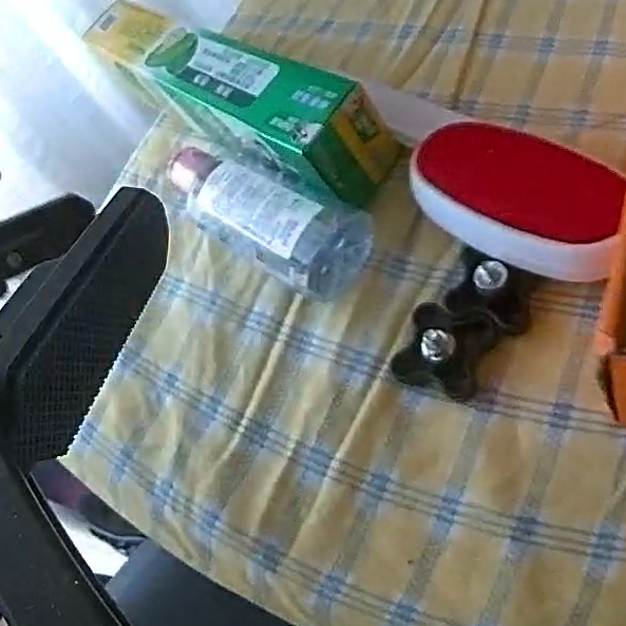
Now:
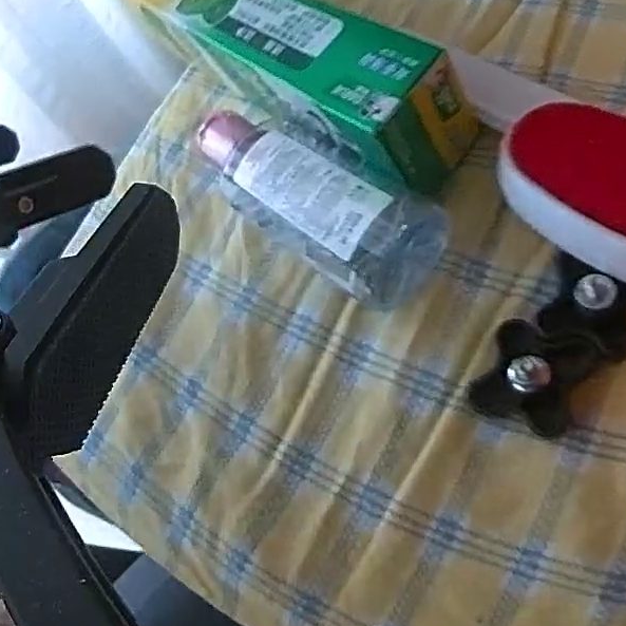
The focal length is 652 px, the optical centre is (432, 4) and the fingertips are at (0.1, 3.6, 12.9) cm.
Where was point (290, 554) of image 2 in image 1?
[252, 511]
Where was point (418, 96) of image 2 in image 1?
[338, 122]
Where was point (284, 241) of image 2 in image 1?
[241, 250]
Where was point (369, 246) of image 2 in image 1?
[306, 247]
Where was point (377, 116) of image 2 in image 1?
[304, 140]
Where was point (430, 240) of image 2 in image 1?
[357, 241]
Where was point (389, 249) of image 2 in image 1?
[322, 249]
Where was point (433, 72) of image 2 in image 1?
[349, 101]
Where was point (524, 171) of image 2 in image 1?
[429, 180]
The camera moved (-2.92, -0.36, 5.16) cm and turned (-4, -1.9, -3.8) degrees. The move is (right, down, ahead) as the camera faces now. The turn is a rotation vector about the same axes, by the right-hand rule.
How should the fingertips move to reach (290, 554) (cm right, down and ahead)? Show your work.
Match in image 1: (252, 511)
Lens distortion: too large to triangulate
Estimated depth ~ 15.8 cm
Right of the camera ~ -4.8 cm
Down from the camera ~ 18.7 cm
Offset = (right, down, depth) - fingertips = (-4.8, 18.7, 15.8) - (0.1, 3.6, 12.9) = (-4.9, 15.1, 2.9) cm
Between the fingers? no
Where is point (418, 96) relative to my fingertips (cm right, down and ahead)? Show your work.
Match in image 1: (338, 122)
Lens distortion: small
With the camera's turn undone = (338, 122) rotated by (4, 1.9, 3.8) degrees = (355, 69)
Parallax in x = 355 - 418 = -63 px
Pixels from centre = 355 - 432 = -77 px
Depth = (focal length * move right - pixels from centre * move ahead) / parallax = (652 * (-2.92) - (-77) * 5.16) / (-63) = (-1903.84 - (-397.32)) / (-63) = -1506.52 / (-63) = 23.9 cm
Right of the camera = (x - centre x) * depth / focal length = (418 - 432) * 23.9 / 652 = -0.5 cm
Down from the camera = (y - centre y) * depth / focal length = (96 - 4) * 23.9 / 652 = 3.4 cm
Offset = (right, down, depth) - fingertips = (-0.5, 3.4, 23.9) - (0.1, 3.6, 12.9) = (-0.6, -0.2, 11.0) cm
Between the fingers? no
